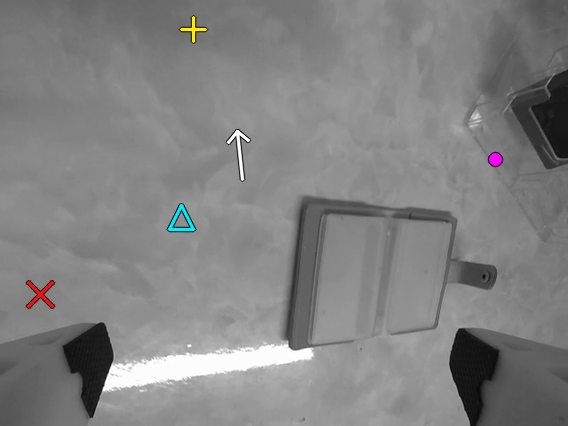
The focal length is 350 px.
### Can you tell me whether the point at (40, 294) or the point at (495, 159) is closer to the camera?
The point at (40, 294).

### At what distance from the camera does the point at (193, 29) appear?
7.7 inches.

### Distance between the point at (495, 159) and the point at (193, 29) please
11.6 inches.

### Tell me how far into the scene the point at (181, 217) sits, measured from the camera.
8.1 inches.

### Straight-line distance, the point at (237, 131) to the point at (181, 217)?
2.5 inches.

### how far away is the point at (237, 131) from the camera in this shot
8.4 inches.

